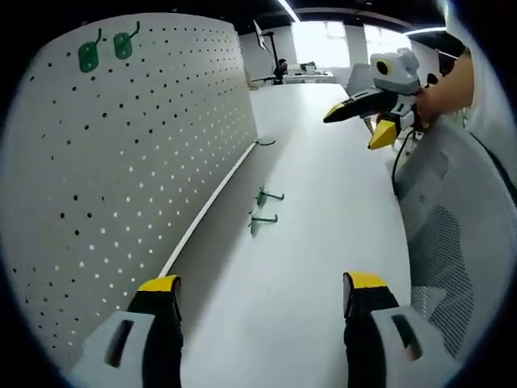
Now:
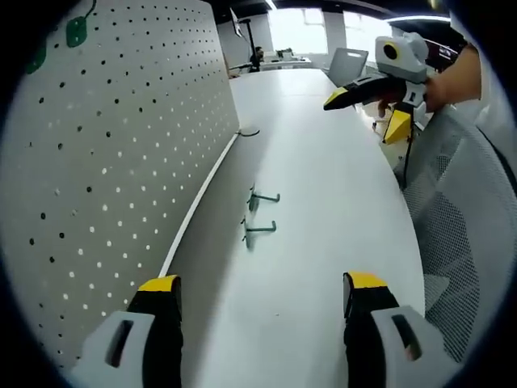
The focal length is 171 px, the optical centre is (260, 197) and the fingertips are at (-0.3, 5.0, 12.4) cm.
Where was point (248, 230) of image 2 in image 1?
[254, 219]
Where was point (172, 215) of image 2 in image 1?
[184, 213]
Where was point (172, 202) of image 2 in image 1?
[185, 202]
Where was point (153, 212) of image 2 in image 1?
[167, 209]
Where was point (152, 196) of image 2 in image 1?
[168, 196]
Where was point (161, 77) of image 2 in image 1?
[182, 94]
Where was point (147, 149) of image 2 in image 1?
[168, 156]
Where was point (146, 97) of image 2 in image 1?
[169, 112]
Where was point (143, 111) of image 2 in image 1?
[165, 124]
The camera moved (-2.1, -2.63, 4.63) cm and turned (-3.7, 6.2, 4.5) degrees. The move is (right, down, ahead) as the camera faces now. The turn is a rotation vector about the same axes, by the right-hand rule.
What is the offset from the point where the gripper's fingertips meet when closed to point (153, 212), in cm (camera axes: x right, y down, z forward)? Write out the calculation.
In image 1: (167, 209)
Lens distortion: too large to triangulate
Depth by eye ≈ 18.3 cm
Right of the camera ≈ -13.5 cm
Down from the camera ≈ 1.9 cm
From the fingertips = (right, down, depth) - fingertips = (-13.5, 1.9, 18.3) - (-0.3, 5.0, 12.4) = (-13.2, -3.1, 5.9) cm
Would closing now pinch that exact spot? no
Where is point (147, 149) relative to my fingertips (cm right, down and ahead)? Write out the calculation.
In image 1: (168, 156)
Lens distortion: too large to triangulate
Depth by eye ≈ 16.4 cm
Right of the camera ≈ -13.4 cm
Down from the camera ≈ -5.6 cm
From the fingertips = (right, down, depth) - fingertips = (-13.4, -5.6, 16.4) - (-0.3, 5.0, 12.4) = (-13.1, -10.6, 4.0) cm
Would closing now pinch that exact spot? no
